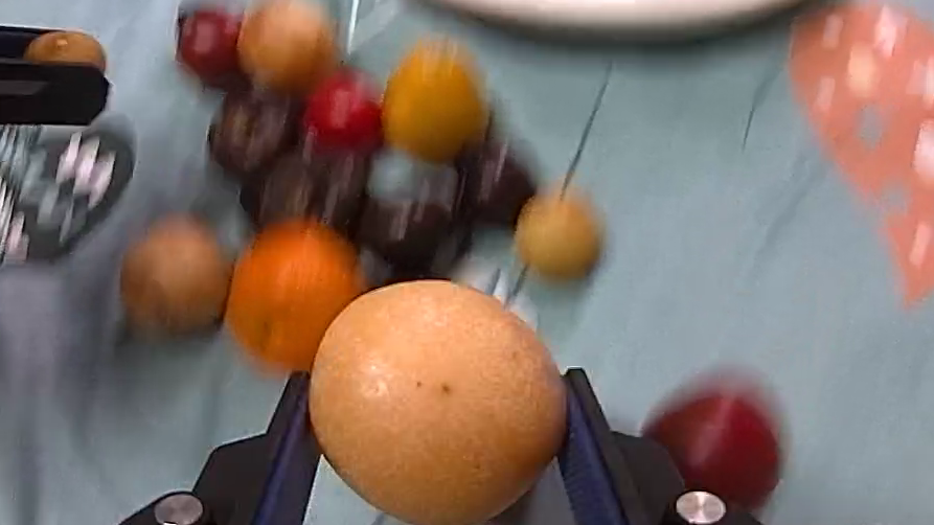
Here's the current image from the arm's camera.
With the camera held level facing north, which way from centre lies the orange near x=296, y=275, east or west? West.
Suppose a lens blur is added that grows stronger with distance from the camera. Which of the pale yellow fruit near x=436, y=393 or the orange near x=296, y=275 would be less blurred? The pale yellow fruit.
